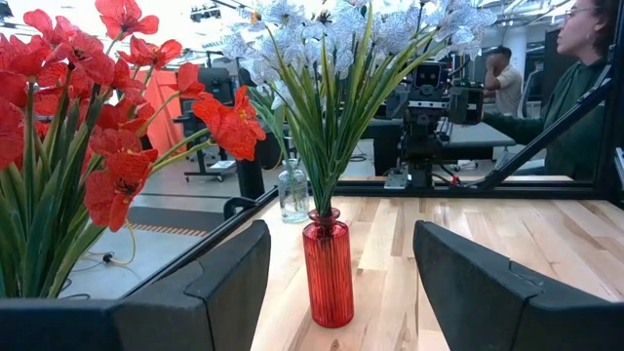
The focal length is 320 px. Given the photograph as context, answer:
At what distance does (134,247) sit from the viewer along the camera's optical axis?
2.508 meters

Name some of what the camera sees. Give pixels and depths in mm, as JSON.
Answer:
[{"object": "red vase", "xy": [328, 270], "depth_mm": 352}]

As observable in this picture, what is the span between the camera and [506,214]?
0.595 m

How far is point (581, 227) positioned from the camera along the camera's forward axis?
521 mm

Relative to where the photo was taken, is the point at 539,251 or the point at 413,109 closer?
the point at 539,251

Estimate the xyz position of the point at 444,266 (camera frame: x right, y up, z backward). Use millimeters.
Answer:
(35, -24, -86)

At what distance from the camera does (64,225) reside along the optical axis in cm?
16.9

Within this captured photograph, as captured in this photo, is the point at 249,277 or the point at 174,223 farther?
the point at 174,223

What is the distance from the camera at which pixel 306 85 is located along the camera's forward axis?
0.273 m

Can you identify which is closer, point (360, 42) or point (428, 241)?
point (428, 241)

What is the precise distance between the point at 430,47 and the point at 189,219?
305.5 centimetres

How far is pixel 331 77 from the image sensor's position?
0.263 m

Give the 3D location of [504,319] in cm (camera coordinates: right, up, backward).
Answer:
(3.8, -2.8, -6.3)

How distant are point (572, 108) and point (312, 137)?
24.60 inches

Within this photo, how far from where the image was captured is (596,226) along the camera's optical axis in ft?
1.695

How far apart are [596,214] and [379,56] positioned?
1.872 ft

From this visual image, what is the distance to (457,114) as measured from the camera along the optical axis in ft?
1.784

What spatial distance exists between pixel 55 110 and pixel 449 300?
193 millimetres
